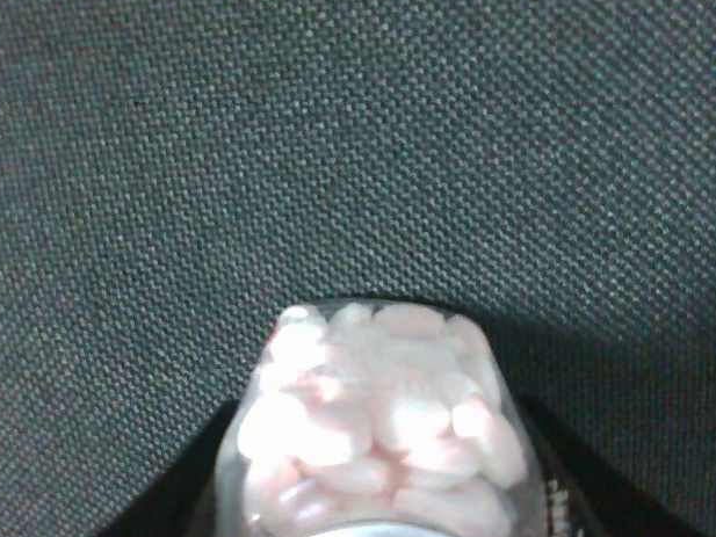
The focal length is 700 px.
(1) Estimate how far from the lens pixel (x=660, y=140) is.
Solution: 0.127 metres
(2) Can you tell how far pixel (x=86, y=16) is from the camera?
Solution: 0.128 metres
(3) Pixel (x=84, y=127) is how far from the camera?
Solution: 0.133 metres
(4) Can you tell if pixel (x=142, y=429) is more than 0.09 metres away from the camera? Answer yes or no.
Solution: Yes
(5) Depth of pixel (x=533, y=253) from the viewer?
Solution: 0.133 metres
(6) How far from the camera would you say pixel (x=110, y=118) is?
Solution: 0.129 metres
